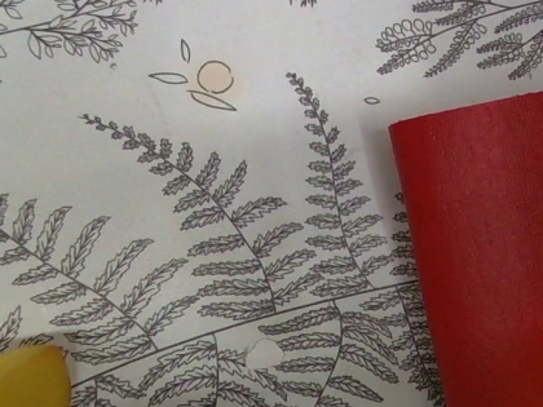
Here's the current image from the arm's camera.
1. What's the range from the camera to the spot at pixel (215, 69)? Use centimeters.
11 cm
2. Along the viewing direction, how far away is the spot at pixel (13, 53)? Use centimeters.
11 cm
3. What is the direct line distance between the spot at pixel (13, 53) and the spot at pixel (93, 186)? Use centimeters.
3 cm
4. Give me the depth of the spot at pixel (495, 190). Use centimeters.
9 cm
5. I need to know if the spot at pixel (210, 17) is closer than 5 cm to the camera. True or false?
false
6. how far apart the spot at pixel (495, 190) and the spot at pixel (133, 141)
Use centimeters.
7 cm
